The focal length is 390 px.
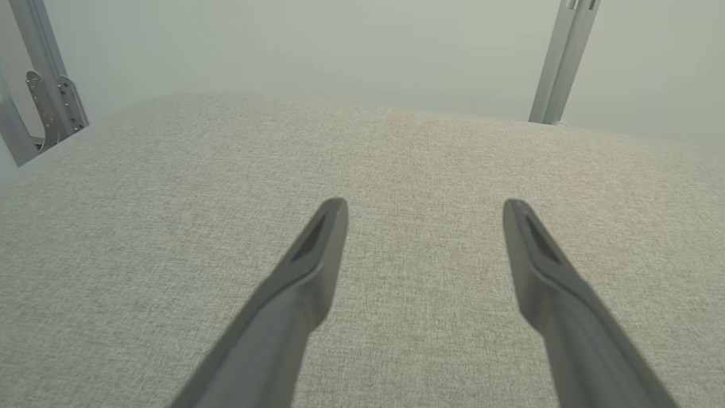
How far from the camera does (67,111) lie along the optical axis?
0.909 meters

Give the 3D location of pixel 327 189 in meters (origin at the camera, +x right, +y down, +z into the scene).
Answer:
(-0.026, -0.012, 0.312)

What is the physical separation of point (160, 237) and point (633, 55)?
0.832 meters

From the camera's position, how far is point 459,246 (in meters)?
0.261

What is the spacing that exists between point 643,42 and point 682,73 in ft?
0.371

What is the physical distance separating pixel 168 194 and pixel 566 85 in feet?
2.421

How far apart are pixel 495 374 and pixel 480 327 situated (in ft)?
0.088

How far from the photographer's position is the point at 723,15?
604 millimetres

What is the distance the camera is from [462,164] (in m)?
0.347

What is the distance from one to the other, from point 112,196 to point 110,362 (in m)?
0.148

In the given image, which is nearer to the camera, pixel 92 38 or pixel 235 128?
pixel 235 128

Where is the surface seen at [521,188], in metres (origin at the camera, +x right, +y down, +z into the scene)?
(0.137, -0.014, 0.318)

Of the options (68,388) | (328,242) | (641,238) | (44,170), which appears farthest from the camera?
(44,170)

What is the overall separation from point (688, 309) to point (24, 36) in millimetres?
1122

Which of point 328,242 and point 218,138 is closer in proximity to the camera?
point 328,242

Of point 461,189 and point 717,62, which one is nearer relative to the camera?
point 461,189

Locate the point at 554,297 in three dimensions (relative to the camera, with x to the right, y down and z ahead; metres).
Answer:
(0.039, 0.019, 0.074)

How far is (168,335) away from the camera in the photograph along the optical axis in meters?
0.217

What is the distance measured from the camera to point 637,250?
257 millimetres

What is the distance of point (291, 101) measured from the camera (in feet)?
1.545

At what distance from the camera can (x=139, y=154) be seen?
0.363m

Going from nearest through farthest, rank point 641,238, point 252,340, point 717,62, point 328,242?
point 252,340 → point 328,242 → point 641,238 → point 717,62

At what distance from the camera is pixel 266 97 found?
0.485 meters
